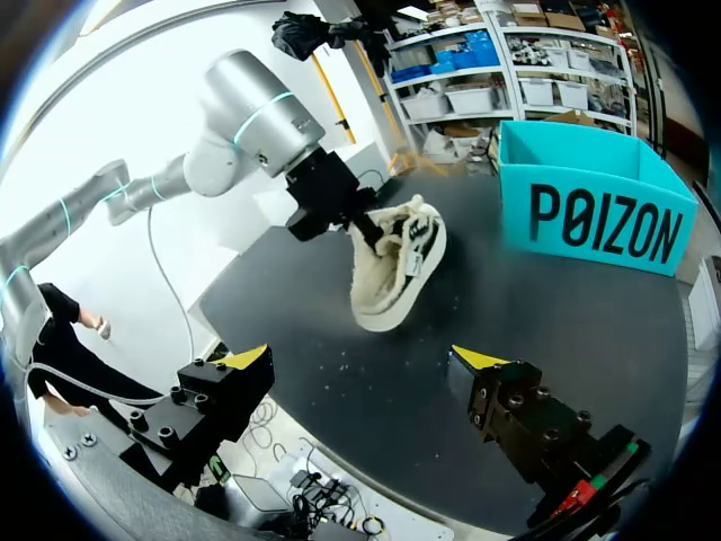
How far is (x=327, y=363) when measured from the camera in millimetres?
336

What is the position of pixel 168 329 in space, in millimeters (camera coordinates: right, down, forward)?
(-1382, 443, 1246)

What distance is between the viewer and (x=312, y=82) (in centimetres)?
158.7

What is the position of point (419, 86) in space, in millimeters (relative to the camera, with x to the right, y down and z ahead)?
(583, -1821, 1828)

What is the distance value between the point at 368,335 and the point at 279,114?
32.1cm

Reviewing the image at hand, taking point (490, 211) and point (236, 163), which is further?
point (490, 211)

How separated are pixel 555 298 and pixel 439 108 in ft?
7.091

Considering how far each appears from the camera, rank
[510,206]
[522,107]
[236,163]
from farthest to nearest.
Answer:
[522,107]
[510,206]
[236,163]

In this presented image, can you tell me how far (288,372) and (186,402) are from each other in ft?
1.045

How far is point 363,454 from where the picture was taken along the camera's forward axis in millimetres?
217

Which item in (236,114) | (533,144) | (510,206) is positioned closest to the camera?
(236,114)

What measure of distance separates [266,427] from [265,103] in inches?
54.97

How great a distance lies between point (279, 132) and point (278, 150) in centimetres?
2.2

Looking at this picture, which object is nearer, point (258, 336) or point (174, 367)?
point (258, 336)

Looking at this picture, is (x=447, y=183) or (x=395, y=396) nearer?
(x=395, y=396)

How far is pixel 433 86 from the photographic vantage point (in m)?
1.649

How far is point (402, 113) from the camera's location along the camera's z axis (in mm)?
2060

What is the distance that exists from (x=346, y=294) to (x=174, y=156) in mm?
1579

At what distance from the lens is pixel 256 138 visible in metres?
0.228

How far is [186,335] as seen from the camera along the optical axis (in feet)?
4.462

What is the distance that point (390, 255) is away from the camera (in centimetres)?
34.9

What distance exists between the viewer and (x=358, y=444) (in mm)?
229

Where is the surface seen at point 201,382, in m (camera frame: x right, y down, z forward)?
(-0.059, 0.042, 0.065)
